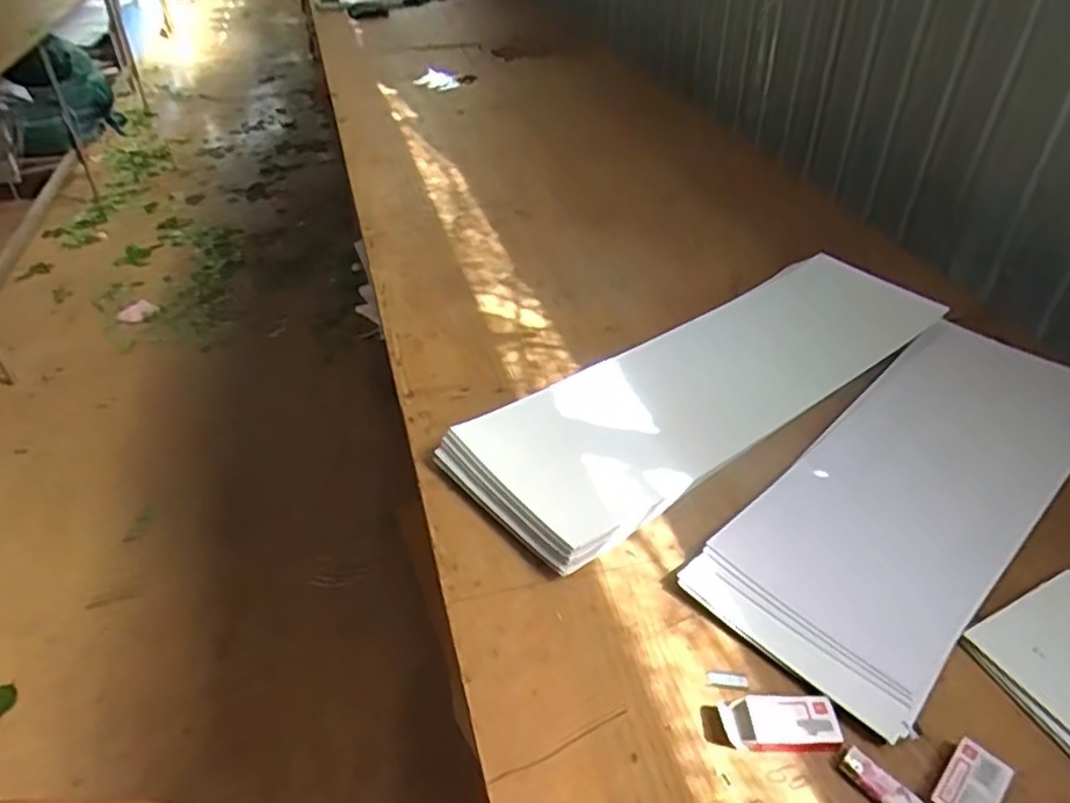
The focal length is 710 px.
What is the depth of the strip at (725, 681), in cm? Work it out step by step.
Endpoints: (707, 678), (748, 682)
Physical size ≈ 3.5 cm
Apparent size = √((748 − 707)² + (682 − 678)²) = 41 px
Depth = focal length × physical size ÷ apparent size = 710 × 3.5 ÷ 41 = 60.6 cm
